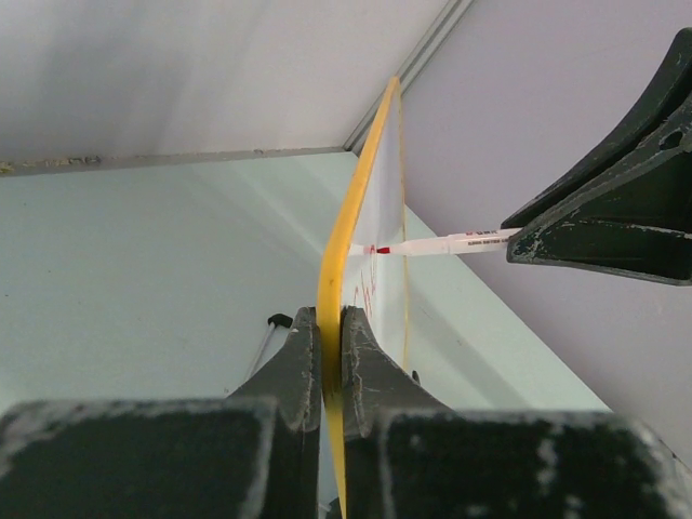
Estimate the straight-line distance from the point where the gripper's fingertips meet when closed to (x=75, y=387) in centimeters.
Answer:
24.0

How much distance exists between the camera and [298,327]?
0.120 metres

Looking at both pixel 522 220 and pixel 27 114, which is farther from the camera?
pixel 27 114

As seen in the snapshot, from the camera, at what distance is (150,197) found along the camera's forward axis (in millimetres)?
474

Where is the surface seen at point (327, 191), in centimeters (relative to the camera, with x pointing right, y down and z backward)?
(-3.0, -10.5, -72.7)

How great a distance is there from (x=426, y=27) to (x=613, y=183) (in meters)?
0.696

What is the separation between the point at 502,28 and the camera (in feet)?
2.506

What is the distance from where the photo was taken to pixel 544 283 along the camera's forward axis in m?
0.828

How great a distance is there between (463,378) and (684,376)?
44.6cm

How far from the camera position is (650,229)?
21.0 cm

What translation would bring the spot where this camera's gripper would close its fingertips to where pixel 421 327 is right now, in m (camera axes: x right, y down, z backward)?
(0.101, 0.069, -0.460)

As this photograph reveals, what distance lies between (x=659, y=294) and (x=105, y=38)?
32.76 inches

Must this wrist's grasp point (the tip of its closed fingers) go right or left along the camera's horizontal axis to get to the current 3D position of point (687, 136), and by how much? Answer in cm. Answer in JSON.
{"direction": "right", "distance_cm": 14.0}

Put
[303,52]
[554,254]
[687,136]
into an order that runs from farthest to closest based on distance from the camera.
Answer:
[303,52]
[554,254]
[687,136]

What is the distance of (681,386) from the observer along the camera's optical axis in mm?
765

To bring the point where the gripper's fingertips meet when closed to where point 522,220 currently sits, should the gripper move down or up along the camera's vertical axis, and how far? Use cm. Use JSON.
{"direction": "up", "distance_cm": 3.9}

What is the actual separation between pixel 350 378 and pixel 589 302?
0.824 meters

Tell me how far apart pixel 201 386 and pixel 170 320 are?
2.52 inches

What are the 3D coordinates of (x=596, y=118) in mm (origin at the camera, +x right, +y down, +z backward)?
(393, -222, -730)

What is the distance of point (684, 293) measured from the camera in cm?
73.1

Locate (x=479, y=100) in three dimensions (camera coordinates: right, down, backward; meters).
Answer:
(0.231, -0.277, -0.808)

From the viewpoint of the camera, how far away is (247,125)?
0.637 metres

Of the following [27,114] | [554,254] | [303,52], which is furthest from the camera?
[303,52]

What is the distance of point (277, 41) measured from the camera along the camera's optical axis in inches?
21.69

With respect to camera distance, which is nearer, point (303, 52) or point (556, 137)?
point (303, 52)

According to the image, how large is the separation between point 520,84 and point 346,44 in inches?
12.16
